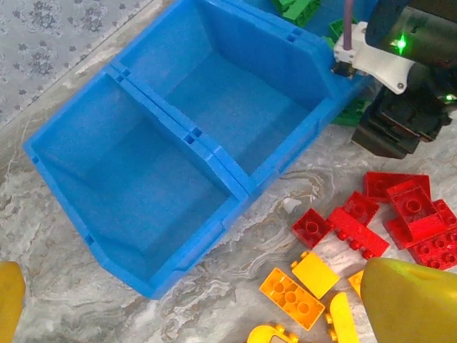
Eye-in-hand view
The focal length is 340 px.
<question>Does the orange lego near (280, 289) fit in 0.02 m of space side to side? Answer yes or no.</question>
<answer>no</answer>
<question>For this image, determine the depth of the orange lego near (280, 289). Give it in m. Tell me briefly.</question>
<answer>It's roughly 0.378 m from the lens.</answer>
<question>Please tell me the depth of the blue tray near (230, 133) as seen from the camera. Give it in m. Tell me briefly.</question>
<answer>About 0.468 m.</answer>
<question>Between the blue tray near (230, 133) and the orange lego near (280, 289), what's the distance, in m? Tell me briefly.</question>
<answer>Looks like 0.205 m.</answer>
